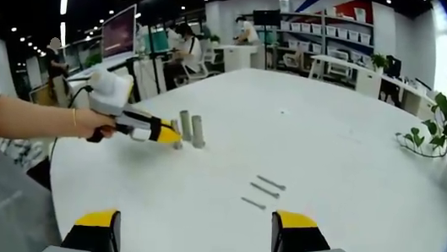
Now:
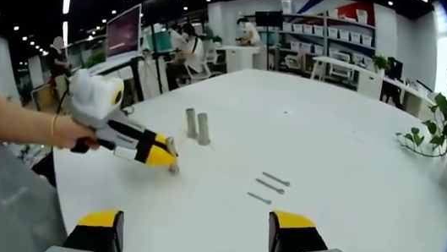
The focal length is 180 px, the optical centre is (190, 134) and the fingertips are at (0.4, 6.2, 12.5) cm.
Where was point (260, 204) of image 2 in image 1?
[254, 209]
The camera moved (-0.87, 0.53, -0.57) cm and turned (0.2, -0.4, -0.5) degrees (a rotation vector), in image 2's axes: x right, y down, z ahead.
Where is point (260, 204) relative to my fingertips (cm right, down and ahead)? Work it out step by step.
Same point in image 1: (254, 209)
Lens distortion: too large to triangulate
Depth by eye ≈ 22.7 cm
Right of the camera ≈ 9.9 cm
Down from the camera ≈ 9.8 cm
From the fingertips = (right, down, depth) - fingertips = (9.9, 9.8, 22.7) - (0.4, 6.2, 12.5) = (9.5, 3.6, 10.2) cm
Would closing now pinch that exact spot? no
